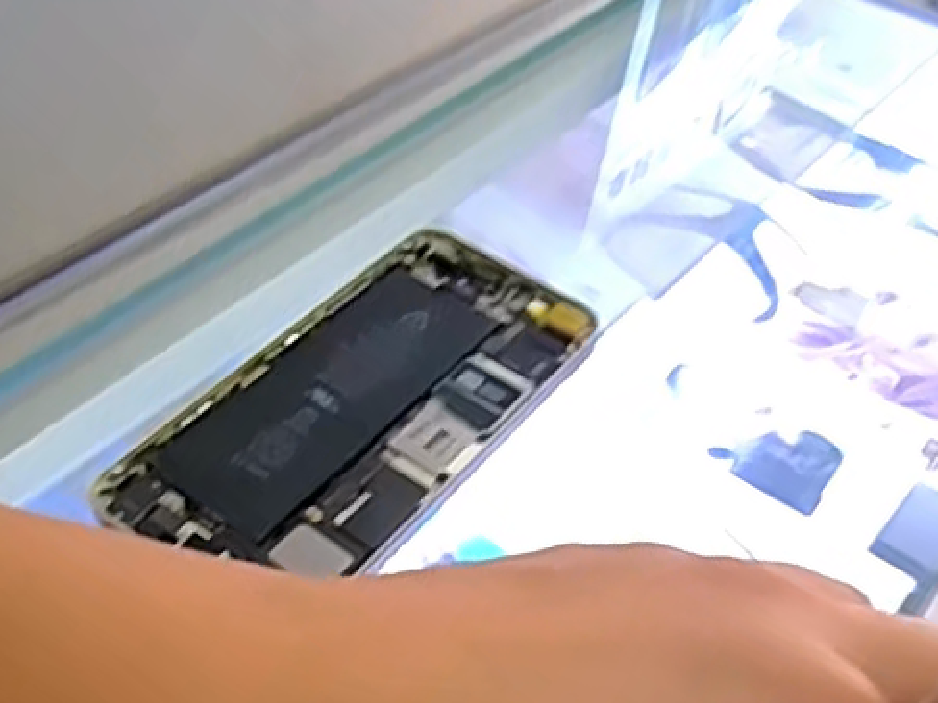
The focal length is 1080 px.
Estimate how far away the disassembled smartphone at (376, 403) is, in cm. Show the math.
Edge pixels: (96, 515), (596, 321)
Real size across the line of sight: about 12.7 cm
Apparent size = sqrt((596 - 96)^2 + (515 - 321)^2) = 536 px
Distance from the camera = focal length * real size / apparent size = 1080 * 12.7 / 536 = 25.6 cm
